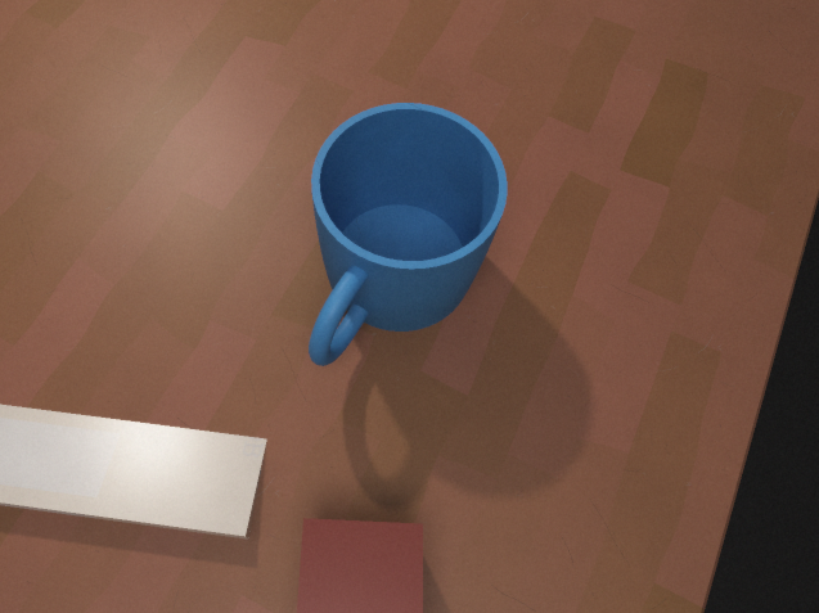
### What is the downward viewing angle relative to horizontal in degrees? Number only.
67

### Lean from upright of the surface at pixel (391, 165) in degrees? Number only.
3

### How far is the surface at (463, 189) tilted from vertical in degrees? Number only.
3

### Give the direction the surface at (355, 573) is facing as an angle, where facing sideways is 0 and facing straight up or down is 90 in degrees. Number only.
90

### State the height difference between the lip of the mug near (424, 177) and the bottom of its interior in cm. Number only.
8

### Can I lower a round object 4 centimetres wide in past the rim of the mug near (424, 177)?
Yep.

